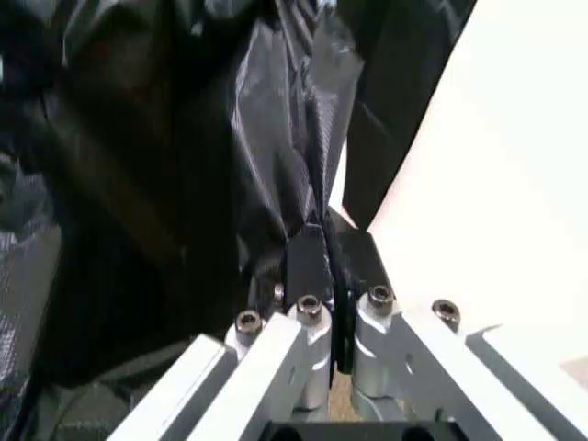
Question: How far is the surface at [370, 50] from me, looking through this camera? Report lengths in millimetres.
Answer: about 340 mm

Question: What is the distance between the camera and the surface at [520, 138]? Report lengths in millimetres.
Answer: about 336 mm

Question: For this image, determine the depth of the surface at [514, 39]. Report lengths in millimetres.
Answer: about 305 mm

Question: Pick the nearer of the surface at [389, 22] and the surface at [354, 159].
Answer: the surface at [389, 22]

